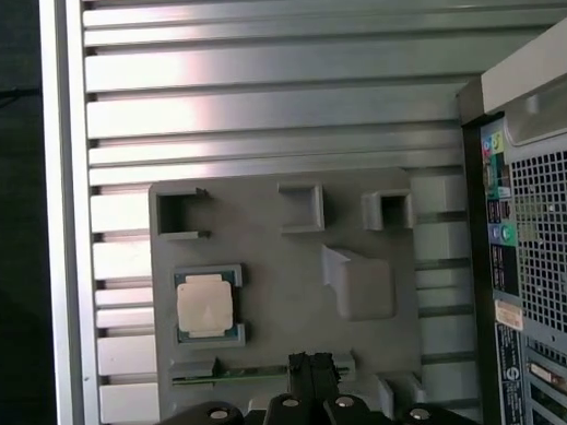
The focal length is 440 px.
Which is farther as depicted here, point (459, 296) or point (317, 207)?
point (459, 296)

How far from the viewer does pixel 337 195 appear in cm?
36.3

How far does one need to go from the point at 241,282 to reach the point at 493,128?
230 mm

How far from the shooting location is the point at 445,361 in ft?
1.207

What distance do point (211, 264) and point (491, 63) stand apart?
0.967 ft

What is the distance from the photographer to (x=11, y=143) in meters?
1.203

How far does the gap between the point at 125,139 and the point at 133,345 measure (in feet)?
0.572

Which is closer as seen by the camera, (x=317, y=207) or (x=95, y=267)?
(x=317, y=207)

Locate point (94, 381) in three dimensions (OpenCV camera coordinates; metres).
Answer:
(-0.158, 0.142, 0.363)

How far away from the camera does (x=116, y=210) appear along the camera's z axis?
1.200ft

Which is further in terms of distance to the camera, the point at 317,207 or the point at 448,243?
the point at 448,243

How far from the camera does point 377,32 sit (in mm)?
369

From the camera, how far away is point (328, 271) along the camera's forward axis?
34.9 centimetres

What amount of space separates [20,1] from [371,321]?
4.511 feet

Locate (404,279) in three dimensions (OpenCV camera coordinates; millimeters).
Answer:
(101, 56, 364)

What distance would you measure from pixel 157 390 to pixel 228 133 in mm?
223

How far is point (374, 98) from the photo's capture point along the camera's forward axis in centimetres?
36.9

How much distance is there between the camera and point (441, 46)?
0.370 m

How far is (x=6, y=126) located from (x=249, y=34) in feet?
3.706

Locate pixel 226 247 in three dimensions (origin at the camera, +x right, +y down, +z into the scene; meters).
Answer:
(-0.047, 0.029, 0.360)

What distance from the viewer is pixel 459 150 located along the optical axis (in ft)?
1.215
